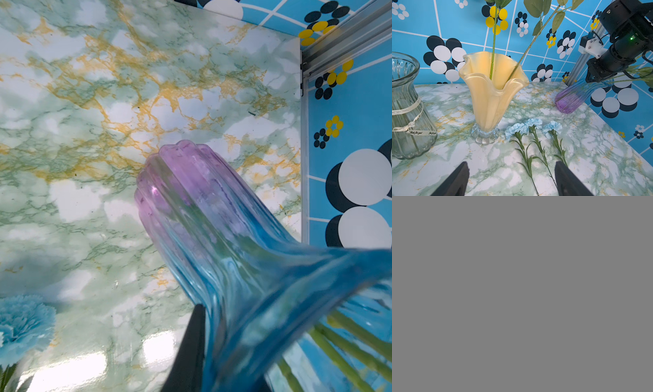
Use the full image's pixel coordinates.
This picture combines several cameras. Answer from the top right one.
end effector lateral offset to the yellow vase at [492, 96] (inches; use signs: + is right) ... -1.3
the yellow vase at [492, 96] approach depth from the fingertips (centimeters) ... 14.3
